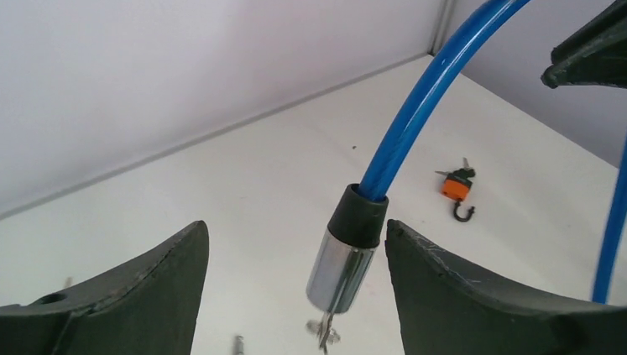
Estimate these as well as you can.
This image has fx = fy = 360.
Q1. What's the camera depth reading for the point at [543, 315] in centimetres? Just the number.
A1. 5.3

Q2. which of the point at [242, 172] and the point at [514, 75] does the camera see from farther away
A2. point at [514, 75]

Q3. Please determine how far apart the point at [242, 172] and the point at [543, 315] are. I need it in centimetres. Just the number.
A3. 65.7

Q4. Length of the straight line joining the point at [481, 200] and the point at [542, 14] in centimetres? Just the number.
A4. 44.3

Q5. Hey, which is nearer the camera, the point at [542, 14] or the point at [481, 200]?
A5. point at [481, 200]

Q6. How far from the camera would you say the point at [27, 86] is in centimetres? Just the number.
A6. 52.4

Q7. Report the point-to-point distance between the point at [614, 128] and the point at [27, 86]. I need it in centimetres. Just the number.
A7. 106.6

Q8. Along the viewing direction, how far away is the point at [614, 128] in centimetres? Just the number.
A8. 75.0

